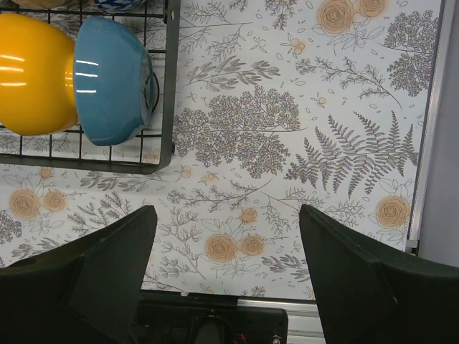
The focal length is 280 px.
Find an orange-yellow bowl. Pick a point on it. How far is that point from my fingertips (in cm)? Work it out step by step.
Where the fingertips would meet: at (227, 211), depth ≈ 14.9 cm
Orange-yellow bowl: at (37, 100), depth ≈ 23.8 cm
Forward = object depth − fingertip depth = 23.8 − 14.9 = 8.9 cm
Right of the fingertips ≈ -16.3 cm
Down from the fingertips ≈ -8.3 cm
Straight-line distance = √(forward² + right² + down²) = √(8.9² + (-16.3)² + (-8.3)²) = 20.3 cm
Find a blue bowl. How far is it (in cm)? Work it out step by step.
Pixel: (113, 85)
Opposite edges: (104, 19), (123, 142)
Size in the image = √((123 − 104)² + (142 − 19)²) = 124 px
Real size ≈ 10.4 cm
Distance from the camera = focal length × real size / size in the image = 280 × 10.4 / 124 = 23.5 cm
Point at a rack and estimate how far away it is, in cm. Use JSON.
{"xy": [117, 165], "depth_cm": 32.0}
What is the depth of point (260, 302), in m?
0.368
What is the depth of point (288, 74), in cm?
32.1
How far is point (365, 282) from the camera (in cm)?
7.7
